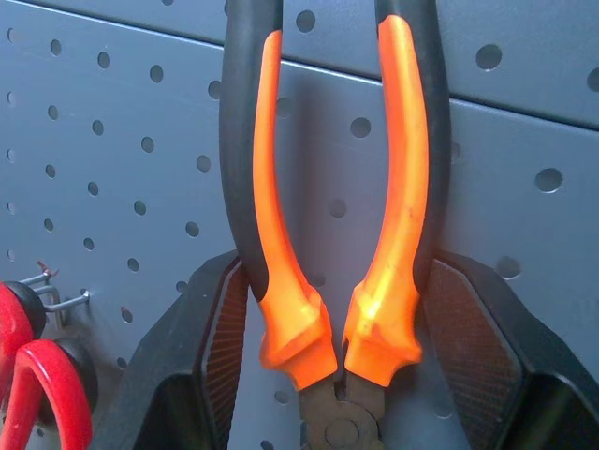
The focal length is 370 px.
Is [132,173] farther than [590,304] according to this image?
Yes

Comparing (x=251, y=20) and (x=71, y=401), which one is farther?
(x=71, y=401)

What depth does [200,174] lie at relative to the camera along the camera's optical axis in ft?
0.391

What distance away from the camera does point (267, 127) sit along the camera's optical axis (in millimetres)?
82

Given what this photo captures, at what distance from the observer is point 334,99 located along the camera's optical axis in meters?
0.101

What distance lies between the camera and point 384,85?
0.276ft

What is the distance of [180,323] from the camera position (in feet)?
0.220

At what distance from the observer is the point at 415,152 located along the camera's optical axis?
78 millimetres

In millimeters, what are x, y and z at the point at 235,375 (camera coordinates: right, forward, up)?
(-13, 80, -33)

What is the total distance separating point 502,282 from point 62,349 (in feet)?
0.469

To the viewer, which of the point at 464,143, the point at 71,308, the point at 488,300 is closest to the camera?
the point at 488,300

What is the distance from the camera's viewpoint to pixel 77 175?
0.141m

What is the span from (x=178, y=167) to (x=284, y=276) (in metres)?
0.060

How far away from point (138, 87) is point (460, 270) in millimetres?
113

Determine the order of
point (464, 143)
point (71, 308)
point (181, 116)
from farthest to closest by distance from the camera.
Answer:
point (71, 308) → point (181, 116) → point (464, 143)

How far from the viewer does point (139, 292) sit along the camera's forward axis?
0.140 m

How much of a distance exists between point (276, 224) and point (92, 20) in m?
0.105

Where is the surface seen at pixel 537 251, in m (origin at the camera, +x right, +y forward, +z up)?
(0.061, 0.092, -0.006)

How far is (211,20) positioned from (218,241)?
0.222 ft

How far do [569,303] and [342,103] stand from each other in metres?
0.078

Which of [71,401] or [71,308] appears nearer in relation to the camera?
[71,401]

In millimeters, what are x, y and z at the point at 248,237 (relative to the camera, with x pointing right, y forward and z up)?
(-10, 82, -3)

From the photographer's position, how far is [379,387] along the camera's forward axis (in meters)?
0.092
